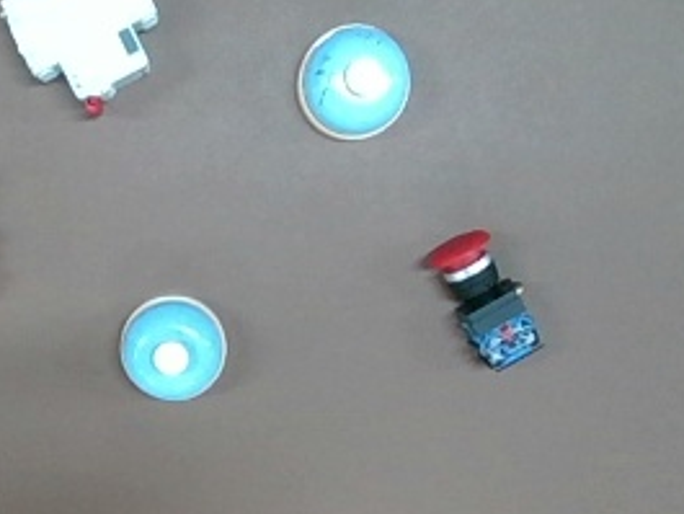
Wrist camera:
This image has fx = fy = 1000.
Looking at this photo, what's the depth of the point at [68, 215]?
Options: 248 centimetres | 121 centimetres | 59 centimetres
-> 59 centimetres
How far away from the viewer does the point at [308, 153] sit?
Options: 60 centimetres | 107 centimetres
-> 60 centimetres
Does the point at [625, 138] fall at a range of less than 110 centimetres from the camera?
Options: No | Yes
-> Yes
Is the point at [525, 184] less than 90 centimetres from the camera?
Options: No | Yes
-> Yes
Distance of the point at [259, 99] relative to the point at [605, 244]?
Options: 12 centimetres | 22 centimetres | 42 centimetres
-> 22 centimetres
